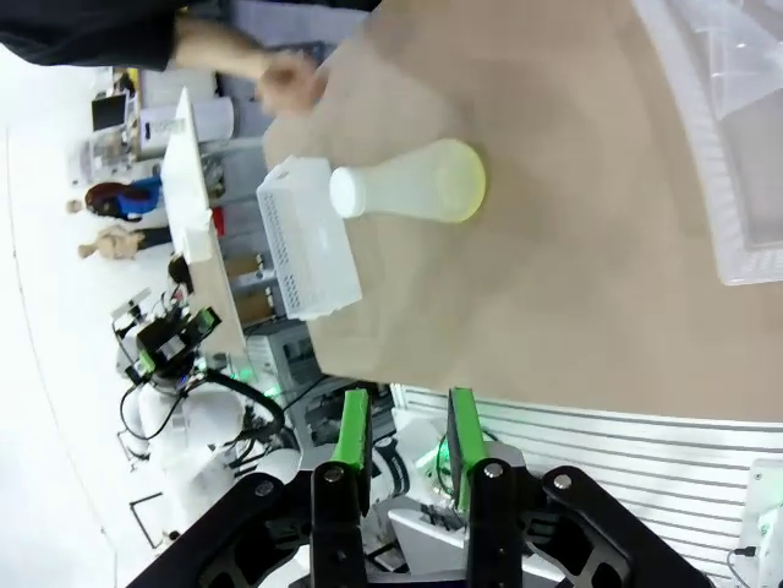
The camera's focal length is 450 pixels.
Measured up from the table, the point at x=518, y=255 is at 0.0 centimeters.
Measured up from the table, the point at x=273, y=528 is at 38.6 centimeters.
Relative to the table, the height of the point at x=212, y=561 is 40.3 centimeters.
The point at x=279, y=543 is 38.6 centimeters above the table.
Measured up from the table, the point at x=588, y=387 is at 0.0 centimeters.
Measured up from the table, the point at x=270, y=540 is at 38.7 centimeters.
